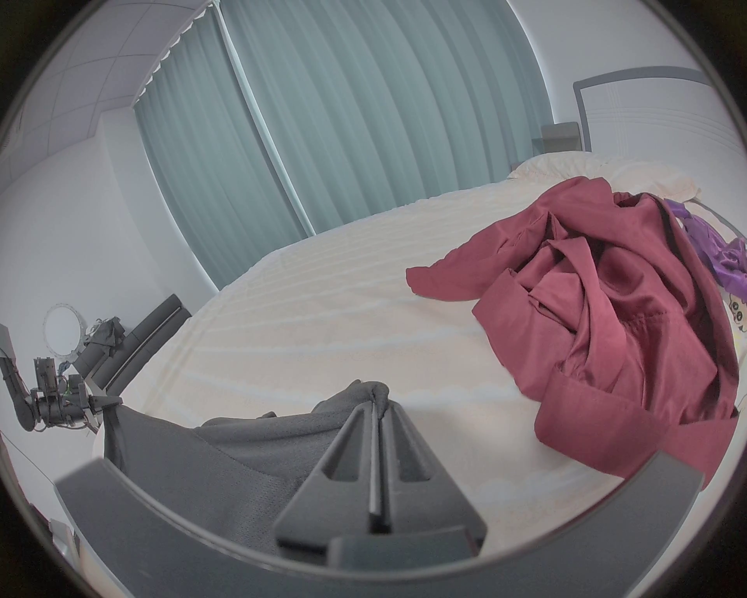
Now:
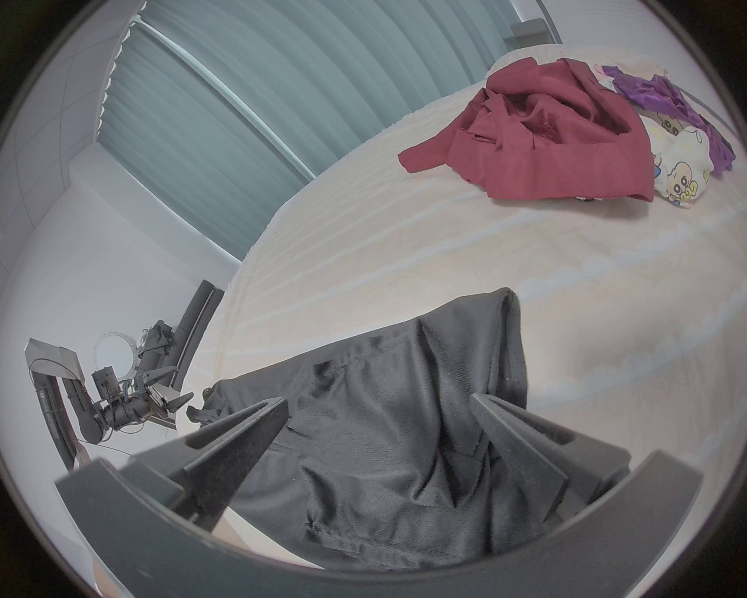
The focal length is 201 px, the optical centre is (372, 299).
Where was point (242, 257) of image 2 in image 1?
[219, 286]
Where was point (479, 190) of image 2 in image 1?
[519, 392]
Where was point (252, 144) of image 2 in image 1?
[264, 179]
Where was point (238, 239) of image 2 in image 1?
[222, 266]
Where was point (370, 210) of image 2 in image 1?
[349, 335]
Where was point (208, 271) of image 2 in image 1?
[181, 287]
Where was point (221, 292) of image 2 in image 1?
[185, 314]
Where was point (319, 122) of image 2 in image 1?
[334, 181]
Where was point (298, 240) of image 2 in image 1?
[260, 322]
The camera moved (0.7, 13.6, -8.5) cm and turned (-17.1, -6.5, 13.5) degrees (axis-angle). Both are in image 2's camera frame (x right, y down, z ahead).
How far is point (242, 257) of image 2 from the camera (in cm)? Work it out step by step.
Match in image 1: (219, 286)
Lens distortion: too large to triangulate
Depth: about 222.5 cm
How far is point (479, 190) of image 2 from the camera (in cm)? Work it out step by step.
Match in image 1: (519, 392)
Lens distortion: too large to triangulate
Depth: about 21.2 cm
